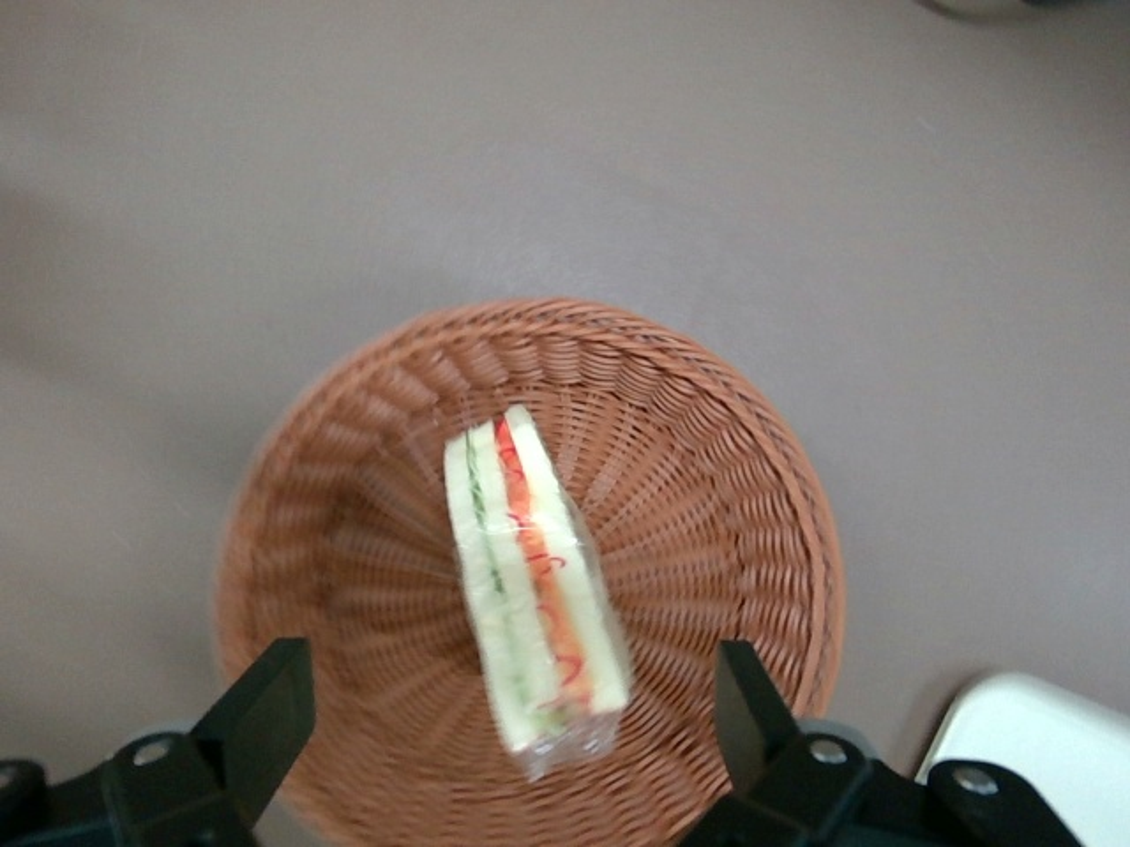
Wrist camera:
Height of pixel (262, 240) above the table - 0.000 meters
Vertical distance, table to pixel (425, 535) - 0.017 meters
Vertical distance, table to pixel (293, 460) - 0.049 meters
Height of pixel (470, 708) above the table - 0.017 meters
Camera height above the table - 0.367 meters
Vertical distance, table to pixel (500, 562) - 0.088 meters
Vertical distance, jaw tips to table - 0.206 meters
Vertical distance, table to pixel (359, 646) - 0.015 meters
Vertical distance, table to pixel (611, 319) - 0.056 meters
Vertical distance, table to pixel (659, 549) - 0.019 meters
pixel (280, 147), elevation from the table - 0.000 meters
